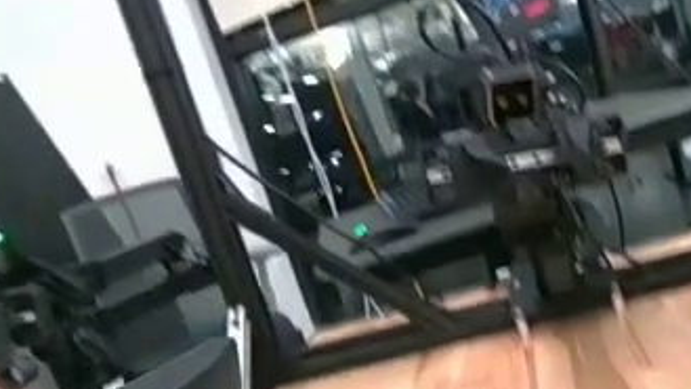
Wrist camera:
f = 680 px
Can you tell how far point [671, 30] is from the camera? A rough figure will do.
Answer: 337 cm
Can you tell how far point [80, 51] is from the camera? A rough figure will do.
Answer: 342 cm
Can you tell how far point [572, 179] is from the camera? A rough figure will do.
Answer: 57 cm
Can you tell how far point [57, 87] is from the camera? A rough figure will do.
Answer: 342 cm
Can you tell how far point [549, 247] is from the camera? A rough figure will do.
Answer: 72 cm
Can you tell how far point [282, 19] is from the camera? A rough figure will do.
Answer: 389 cm
